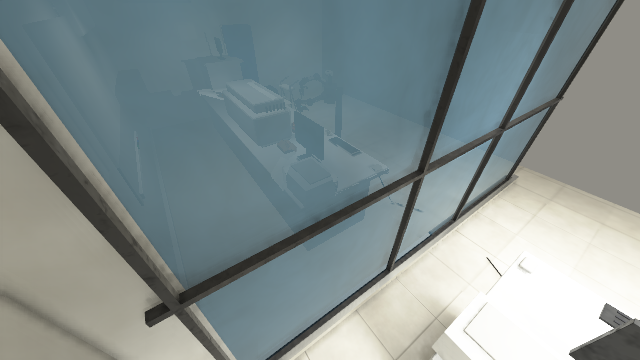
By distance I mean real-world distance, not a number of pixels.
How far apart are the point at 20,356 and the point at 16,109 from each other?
65.5 cm

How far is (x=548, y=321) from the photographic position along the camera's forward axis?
54.08 inches

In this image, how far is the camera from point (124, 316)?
86.8 centimetres

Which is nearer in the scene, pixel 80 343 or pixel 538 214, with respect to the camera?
pixel 80 343

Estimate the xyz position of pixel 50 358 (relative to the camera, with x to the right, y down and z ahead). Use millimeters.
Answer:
(-791, 524, 669)

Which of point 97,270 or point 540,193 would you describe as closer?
point 97,270

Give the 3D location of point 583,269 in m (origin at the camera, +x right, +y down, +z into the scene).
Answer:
(3.049, 1.036, 2.636)

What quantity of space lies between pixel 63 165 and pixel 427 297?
2.831 m

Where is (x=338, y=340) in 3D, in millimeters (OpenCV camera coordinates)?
(169, 1469, 2085)

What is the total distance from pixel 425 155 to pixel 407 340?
173.5 centimetres

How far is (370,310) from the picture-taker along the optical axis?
7.506 feet

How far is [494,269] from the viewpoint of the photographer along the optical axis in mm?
2638

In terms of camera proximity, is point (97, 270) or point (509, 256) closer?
point (97, 270)

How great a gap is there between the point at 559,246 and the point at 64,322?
4.438 metres

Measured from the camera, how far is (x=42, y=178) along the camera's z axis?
1.770 ft

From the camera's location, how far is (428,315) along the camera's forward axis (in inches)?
88.59

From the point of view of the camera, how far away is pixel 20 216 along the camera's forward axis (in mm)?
551

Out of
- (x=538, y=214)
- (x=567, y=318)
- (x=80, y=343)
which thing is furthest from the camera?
(x=538, y=214)

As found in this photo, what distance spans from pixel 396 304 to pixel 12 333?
251.0cm

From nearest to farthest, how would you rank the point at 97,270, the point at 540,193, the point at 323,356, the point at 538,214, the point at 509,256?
1. the point at 97,270
2. the point at 323,356
3. the point at 509,256
4. the point at 538,214
5. the point at 540,193

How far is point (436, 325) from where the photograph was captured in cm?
218.0

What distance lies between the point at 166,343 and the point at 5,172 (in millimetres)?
982

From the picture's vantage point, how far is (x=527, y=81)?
1852mm
